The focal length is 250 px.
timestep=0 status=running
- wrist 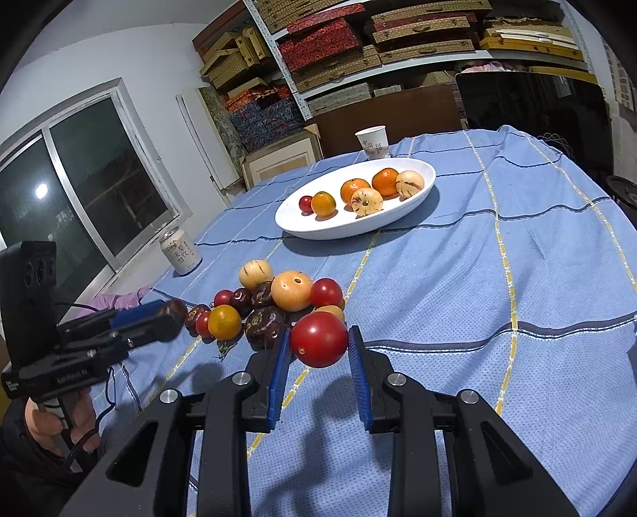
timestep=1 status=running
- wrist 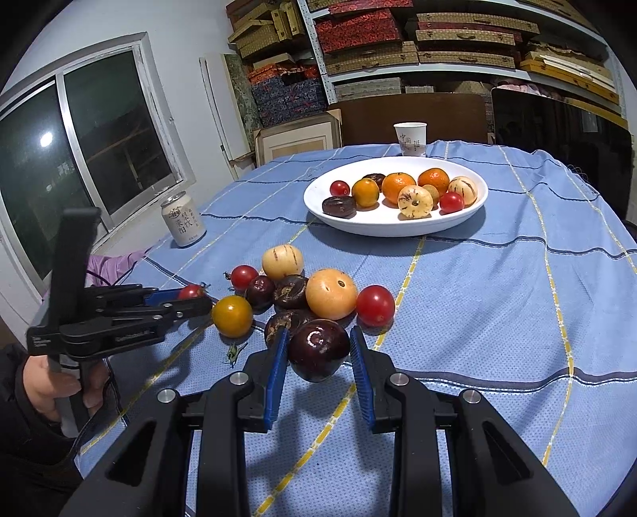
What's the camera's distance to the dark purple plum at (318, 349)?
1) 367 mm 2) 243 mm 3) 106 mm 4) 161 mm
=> 3)
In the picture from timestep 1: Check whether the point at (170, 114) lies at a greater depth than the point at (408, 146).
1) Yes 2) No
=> 1)
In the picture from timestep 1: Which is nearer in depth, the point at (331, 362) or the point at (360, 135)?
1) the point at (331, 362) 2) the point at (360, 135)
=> 1)
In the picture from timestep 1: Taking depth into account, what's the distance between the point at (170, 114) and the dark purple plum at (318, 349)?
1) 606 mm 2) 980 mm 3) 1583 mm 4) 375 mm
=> 3)
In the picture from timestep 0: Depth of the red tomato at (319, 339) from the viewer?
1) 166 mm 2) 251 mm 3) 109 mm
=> 3)
